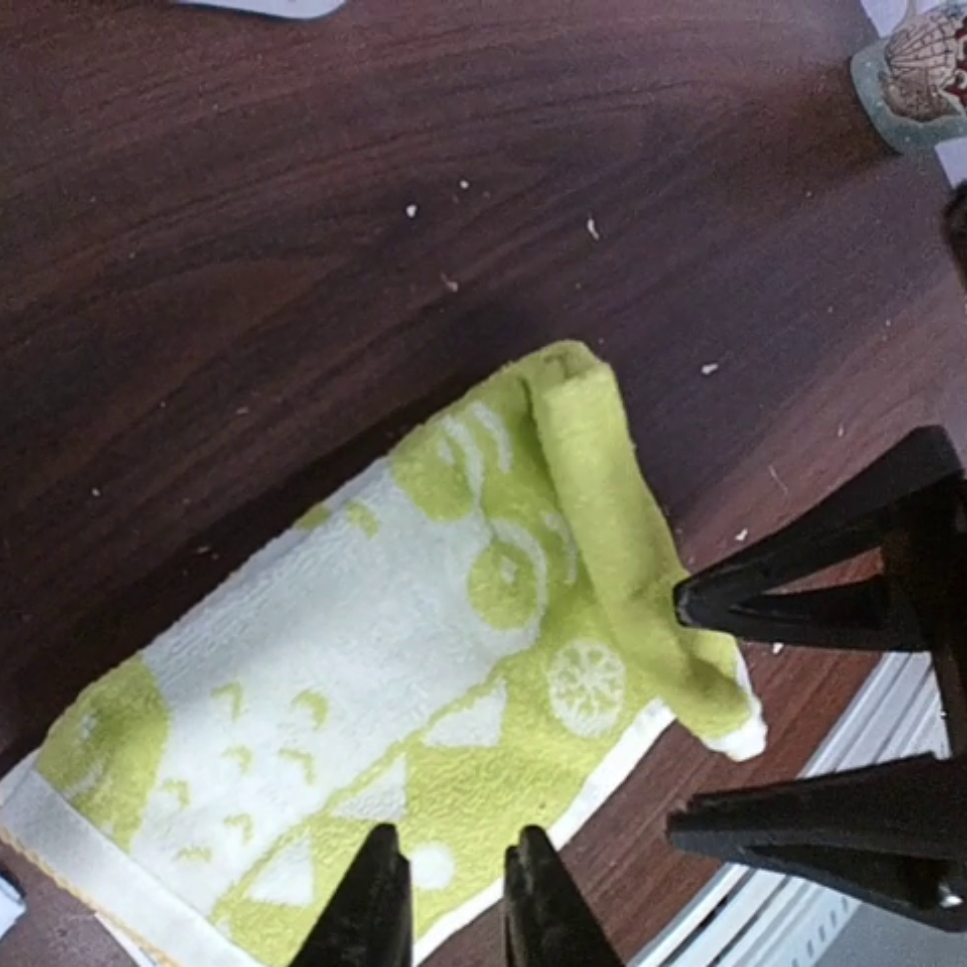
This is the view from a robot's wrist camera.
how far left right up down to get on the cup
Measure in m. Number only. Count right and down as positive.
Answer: [0.282, -0.204]
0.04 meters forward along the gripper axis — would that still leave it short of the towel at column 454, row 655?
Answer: yes
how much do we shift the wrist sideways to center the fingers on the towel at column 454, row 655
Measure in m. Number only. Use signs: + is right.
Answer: -0.001
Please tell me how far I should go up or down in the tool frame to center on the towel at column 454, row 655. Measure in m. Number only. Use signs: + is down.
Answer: 0.022
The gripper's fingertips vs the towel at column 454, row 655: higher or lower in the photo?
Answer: lower
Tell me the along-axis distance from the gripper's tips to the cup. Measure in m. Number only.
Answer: 0.266
